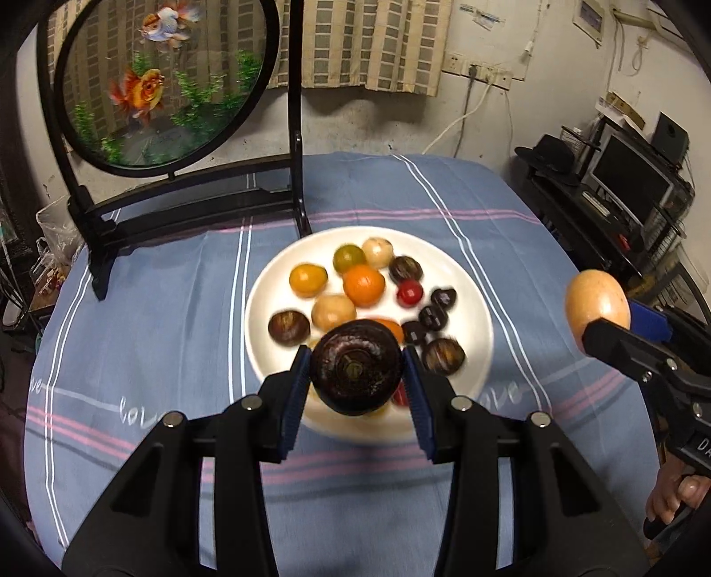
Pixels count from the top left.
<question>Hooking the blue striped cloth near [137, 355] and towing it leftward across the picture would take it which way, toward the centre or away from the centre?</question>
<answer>Away from the centre</answer>
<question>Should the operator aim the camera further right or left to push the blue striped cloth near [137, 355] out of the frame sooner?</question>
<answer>Right</answer>
